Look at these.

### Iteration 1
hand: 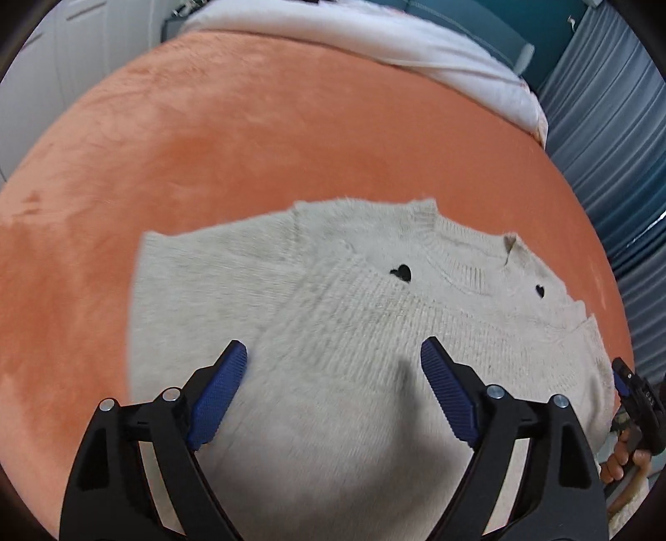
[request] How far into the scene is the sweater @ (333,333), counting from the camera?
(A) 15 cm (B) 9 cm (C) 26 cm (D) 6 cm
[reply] A
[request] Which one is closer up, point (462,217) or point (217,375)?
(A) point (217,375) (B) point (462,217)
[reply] A
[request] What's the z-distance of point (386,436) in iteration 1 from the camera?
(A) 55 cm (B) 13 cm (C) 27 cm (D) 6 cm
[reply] B

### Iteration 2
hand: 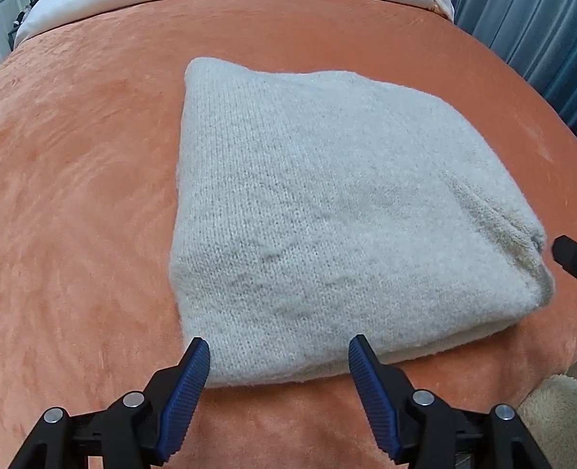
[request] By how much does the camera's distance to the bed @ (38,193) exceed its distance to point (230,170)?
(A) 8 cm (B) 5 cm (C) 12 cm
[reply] B
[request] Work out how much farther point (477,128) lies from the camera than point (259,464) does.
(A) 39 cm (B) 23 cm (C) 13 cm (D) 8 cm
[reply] B
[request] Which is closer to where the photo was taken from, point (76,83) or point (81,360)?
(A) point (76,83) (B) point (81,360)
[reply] B
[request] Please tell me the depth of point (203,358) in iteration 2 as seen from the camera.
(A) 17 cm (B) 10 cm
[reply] B
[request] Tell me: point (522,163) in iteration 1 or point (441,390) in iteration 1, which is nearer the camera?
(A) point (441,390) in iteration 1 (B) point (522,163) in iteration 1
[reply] A
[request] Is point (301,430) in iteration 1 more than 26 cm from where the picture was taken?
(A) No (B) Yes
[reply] A
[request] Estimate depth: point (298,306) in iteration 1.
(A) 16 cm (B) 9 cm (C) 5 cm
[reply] A
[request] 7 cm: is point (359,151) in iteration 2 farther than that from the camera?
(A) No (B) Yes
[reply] B
